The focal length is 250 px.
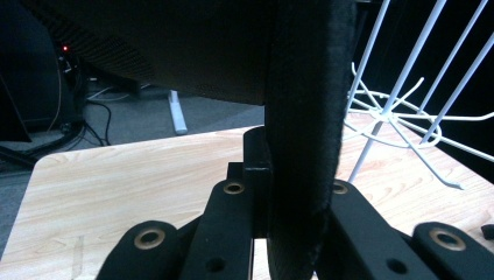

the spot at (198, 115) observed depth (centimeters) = 168.4
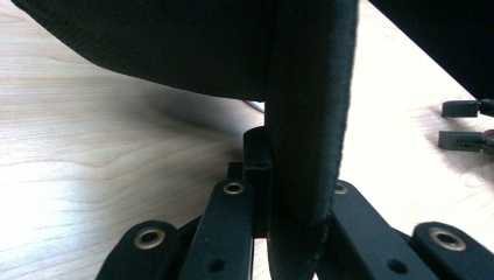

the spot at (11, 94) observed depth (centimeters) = 17.4
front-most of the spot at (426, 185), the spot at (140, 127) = spot at (140, 127)
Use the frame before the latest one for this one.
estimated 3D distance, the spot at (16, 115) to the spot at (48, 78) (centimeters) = 20.7
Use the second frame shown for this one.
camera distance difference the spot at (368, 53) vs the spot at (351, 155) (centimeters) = 16.1
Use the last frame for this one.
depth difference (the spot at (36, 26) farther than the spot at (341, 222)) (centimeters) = 15.4
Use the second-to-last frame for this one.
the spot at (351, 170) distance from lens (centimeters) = 48.6
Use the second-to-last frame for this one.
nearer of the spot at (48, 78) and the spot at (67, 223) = spot at (67, 223)
